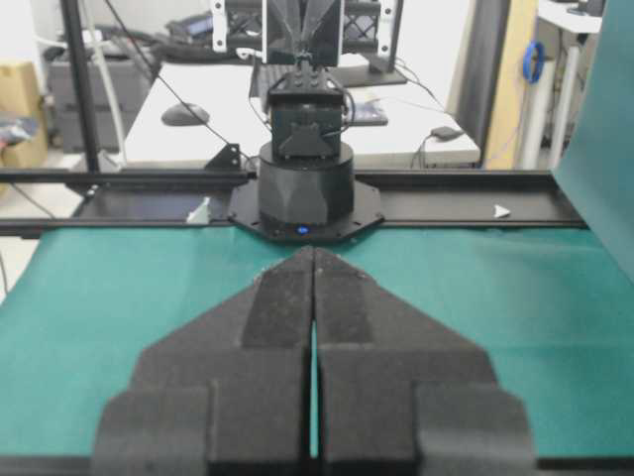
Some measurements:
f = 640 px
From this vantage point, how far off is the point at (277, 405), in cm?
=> 8.4
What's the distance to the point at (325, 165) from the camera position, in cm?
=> 77.1
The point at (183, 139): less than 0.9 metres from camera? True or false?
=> false
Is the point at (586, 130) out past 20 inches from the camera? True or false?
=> true
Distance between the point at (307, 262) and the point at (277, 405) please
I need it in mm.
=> 62
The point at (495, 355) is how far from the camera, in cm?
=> 60.8
